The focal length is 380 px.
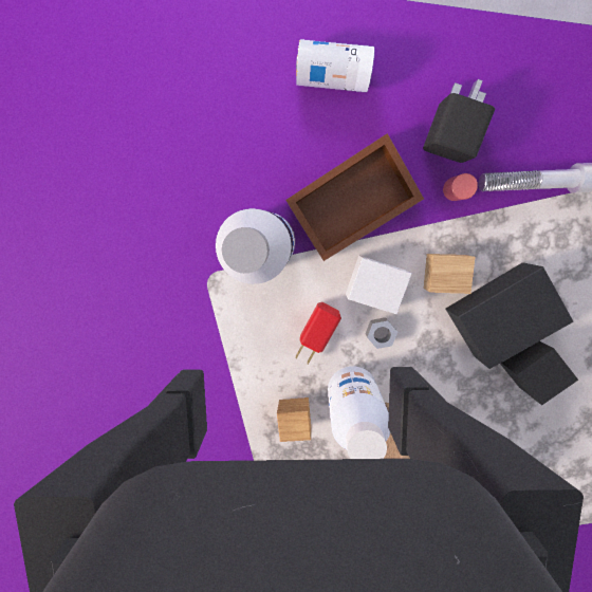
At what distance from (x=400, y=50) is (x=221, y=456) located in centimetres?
43.1

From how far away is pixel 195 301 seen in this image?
382mm

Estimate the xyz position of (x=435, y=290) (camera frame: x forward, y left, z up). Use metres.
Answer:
(0.349, -0.127, 0.005)

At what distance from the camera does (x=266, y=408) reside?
400 mm

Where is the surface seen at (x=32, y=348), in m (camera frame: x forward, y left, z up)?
(0.398, 0.275, -0.055)

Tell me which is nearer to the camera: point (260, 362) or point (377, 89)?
point (377, 89)

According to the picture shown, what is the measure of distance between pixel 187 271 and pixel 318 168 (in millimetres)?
160

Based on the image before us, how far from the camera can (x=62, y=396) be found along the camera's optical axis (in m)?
0.407

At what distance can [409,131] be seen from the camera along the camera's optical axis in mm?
344

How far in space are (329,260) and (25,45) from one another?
336mm

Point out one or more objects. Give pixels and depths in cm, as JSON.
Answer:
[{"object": "charger", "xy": [319, 329], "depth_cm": 35.7}, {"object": "bottle", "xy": [254, 245], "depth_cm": 24.8}, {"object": "tray", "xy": [355, 198], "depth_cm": 35.4}, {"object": "nut", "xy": [384, 340], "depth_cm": 37.3}, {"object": "block", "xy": [448, 273], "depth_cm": 34.5}]

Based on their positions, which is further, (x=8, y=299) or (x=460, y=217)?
(x=8, y=299)

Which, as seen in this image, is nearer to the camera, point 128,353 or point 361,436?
point 361,436

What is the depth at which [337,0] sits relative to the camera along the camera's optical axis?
327mm

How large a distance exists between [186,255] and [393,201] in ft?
0.670

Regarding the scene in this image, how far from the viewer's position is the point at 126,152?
358 millimetres

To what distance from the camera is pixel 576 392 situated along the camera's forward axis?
38.4 cm

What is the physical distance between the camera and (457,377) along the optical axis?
0.386m
